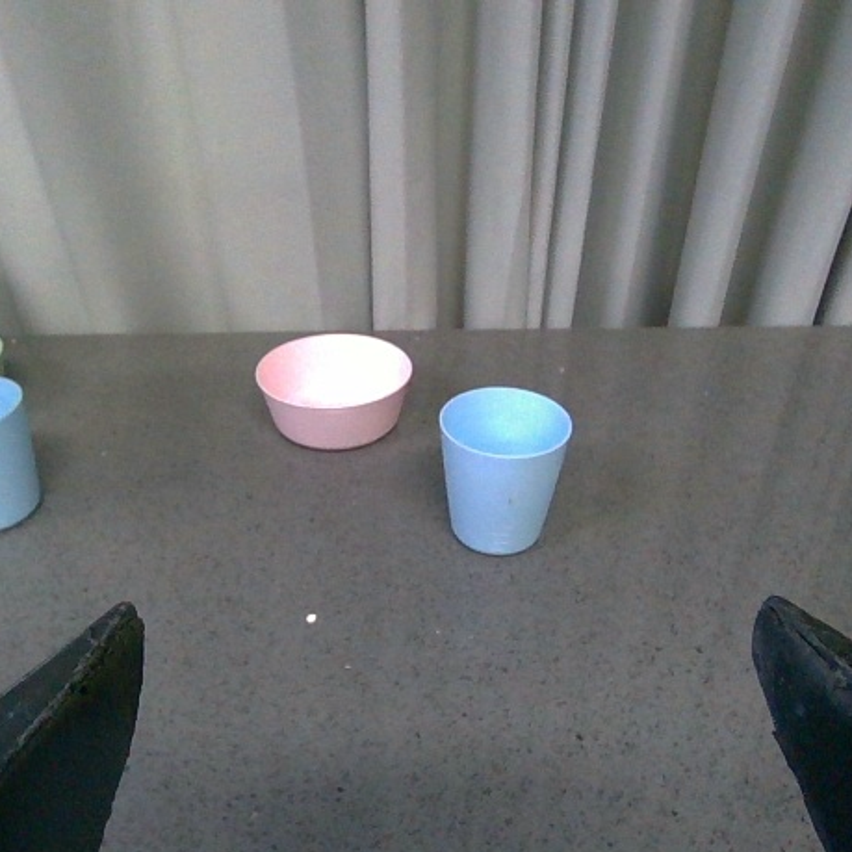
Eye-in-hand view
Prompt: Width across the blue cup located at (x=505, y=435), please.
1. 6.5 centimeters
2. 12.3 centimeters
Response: 1. 6.5 centimeters

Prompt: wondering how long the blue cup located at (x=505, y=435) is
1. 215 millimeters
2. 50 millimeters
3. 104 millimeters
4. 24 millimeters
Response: 3. 104 millimeters

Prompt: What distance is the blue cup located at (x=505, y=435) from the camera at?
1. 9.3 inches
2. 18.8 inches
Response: 2. 18.8 inches

